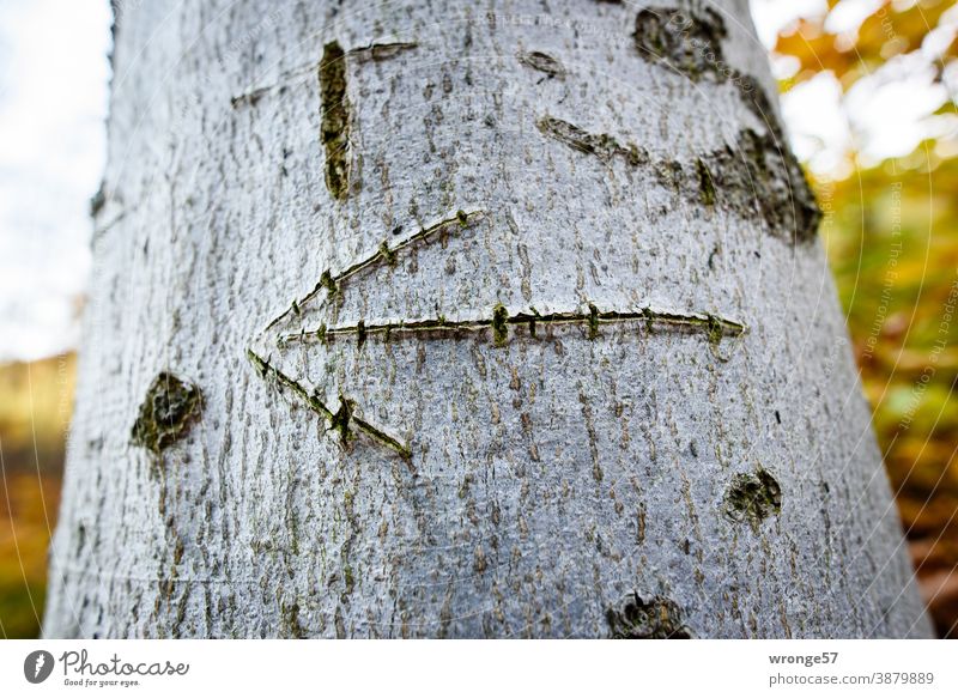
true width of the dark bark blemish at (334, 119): 1.1 centimetres
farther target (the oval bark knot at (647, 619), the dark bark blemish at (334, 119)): the dark bark blemish
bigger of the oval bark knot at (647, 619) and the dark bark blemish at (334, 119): the dark bark blemish
